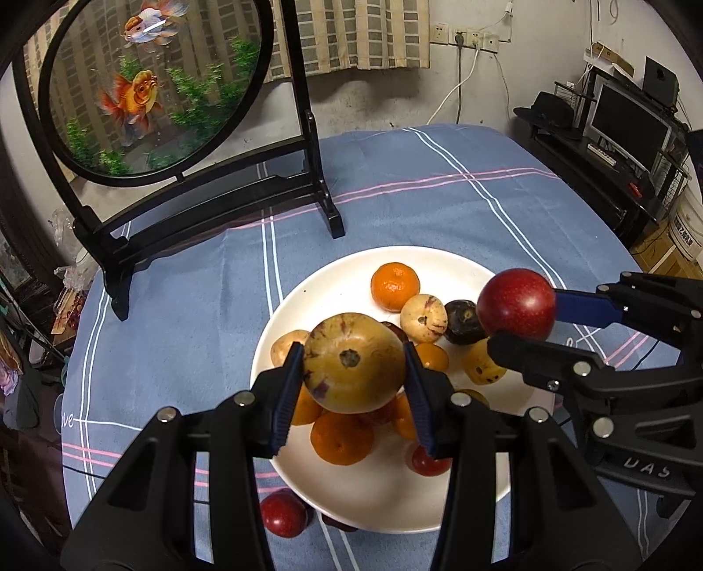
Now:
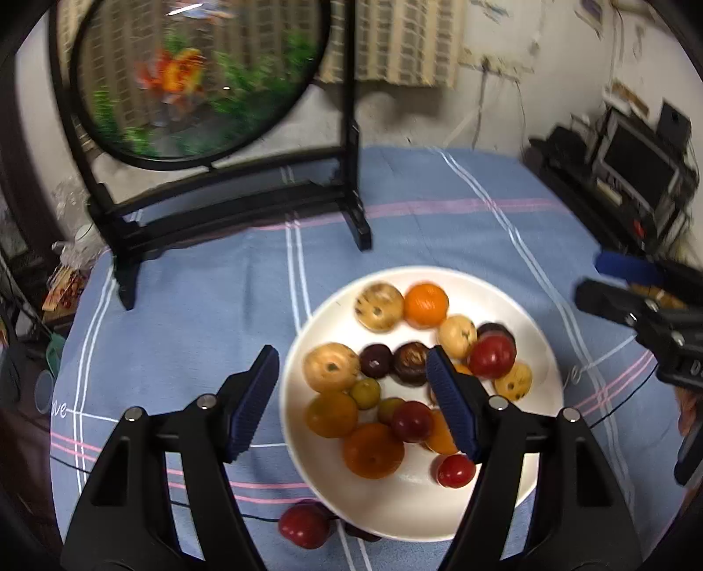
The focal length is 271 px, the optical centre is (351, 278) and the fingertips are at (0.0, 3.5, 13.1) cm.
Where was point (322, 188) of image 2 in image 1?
[289, 180]
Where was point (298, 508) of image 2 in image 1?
[274, 496]
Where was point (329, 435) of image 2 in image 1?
[298, 423]
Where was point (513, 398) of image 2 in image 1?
[484, 382]
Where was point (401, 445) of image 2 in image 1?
[370, 429]
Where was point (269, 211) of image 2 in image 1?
[246, 210]
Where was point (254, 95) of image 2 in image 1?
[209, 103]
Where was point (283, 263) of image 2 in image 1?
[258, 258]
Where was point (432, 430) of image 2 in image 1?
[399, 413]
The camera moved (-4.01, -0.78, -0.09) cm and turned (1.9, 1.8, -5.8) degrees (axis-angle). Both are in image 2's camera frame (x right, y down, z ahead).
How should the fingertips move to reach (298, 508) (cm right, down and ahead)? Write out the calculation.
In image 1: (274, 496)
Lens distortion: too large to triangulate
Estimated depth ≈ 14.4 cm
Right of the camera ≈ -3.9 cm
Down from the camera ≈ 17.1 cm
Offset = (right, down, depth) - fingertips = (-3.9, 17.1, 14.4) - (0.0, 3.5, 13.1) = (-3.9, 13.6, 1.3) cm
Would the fingertips close on that exact spot? no
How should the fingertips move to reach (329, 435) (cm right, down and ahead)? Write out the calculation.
In image 1: (298, 423)
Lens distortion: too large to triangulate
Estimated depth ≈ 17.3 cm
Right of the camera ≈ -1.6 cm
Down from the camera ≈ 11.5 cm
Offset = (right, down, depth) - fingertips = (-1.6, 11.5, 17.3) - (0.0, 3.5, 13.1) = (-1.6, 8.0, 4.2) cm
Would the fingertips close on that exact spot? no
